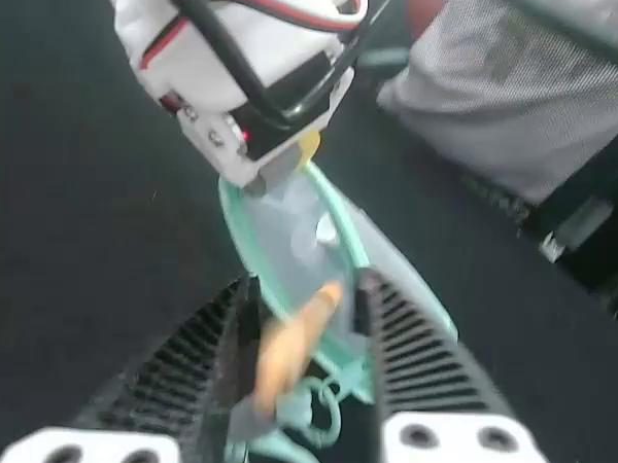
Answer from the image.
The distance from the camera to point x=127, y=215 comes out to 33 centimeters.
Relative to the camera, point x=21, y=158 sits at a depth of 33 centimeters.
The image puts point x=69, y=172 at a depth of 33 centimeters.
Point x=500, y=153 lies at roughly 64 centimeters from the camera.
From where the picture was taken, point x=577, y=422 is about 34 centimeters away.
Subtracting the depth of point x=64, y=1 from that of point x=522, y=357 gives -11 centimeters.
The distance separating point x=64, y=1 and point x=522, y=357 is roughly 54 centimeters.
